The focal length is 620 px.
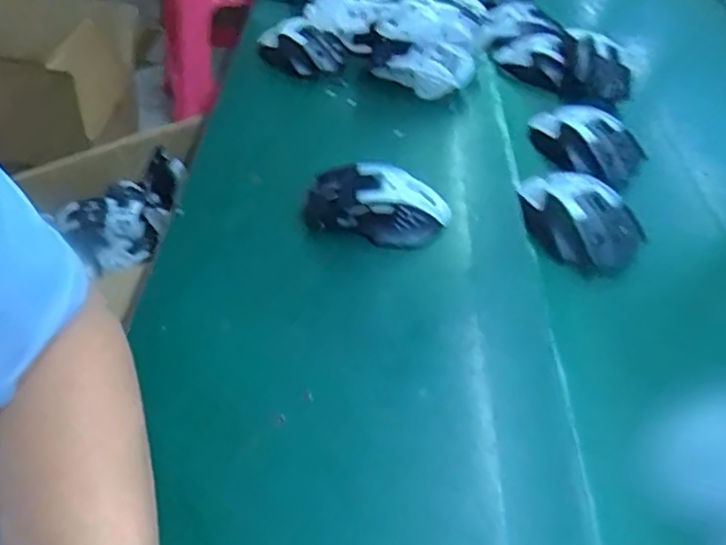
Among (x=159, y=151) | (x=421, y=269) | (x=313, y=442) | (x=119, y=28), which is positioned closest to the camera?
(x=313, y=442)

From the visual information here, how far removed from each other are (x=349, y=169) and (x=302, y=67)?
226mm

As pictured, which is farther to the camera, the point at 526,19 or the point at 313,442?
the point at 526,19

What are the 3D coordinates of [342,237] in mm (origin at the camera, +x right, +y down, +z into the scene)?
(-17, -28, 503)

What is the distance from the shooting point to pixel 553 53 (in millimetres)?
759

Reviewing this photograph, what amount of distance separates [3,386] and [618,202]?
46.7 centimetres

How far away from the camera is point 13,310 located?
0.28 metres

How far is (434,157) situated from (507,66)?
225 millimetres

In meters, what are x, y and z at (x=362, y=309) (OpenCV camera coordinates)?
(-0.001, 0.027, 0.457)

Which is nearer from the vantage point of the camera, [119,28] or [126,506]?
[126,506]

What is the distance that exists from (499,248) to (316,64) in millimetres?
318

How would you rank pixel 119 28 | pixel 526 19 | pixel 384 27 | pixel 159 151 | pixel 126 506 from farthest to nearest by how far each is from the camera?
pixel 119 28 > pixel 159 151 > pixel 526 19 > pixel 384 27 > pixel 126 506

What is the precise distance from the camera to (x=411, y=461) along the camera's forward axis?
374 mm

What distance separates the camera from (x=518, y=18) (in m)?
0.83

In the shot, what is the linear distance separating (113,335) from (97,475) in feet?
0.27

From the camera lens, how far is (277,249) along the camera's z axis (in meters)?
0.48

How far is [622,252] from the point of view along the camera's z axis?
1.674ft

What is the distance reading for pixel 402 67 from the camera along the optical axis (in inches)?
26.64

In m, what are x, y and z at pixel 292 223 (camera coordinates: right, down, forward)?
(-0.058, -0.040, 0.507)

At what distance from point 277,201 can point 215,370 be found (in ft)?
0.56

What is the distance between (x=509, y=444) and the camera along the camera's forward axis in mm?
385

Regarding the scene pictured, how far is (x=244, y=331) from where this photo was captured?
42.8 centimetres

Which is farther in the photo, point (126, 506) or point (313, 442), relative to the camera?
point (313, 442)
